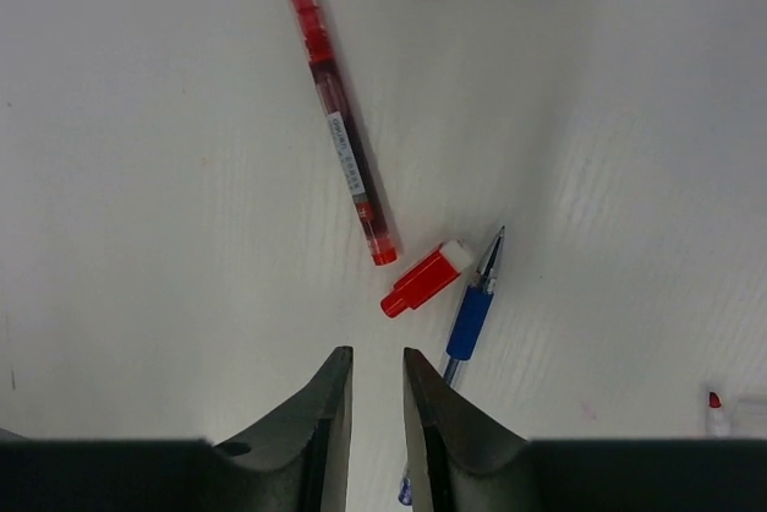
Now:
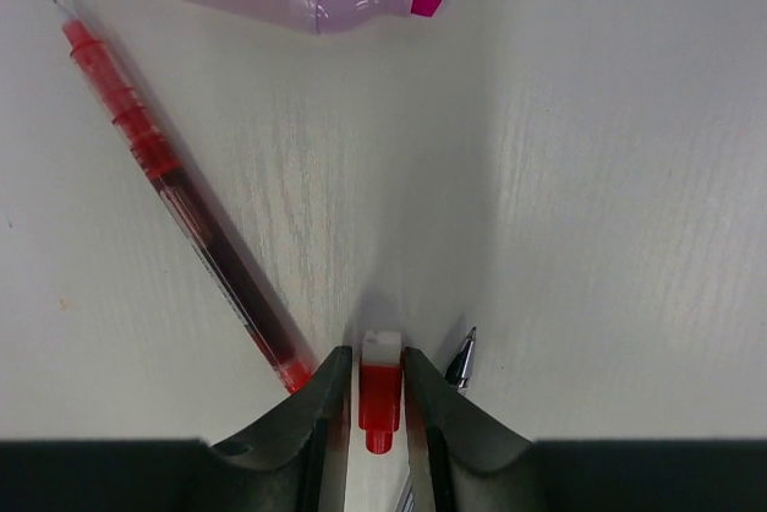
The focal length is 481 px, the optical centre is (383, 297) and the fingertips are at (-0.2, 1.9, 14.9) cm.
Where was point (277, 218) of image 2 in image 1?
[387, 118]
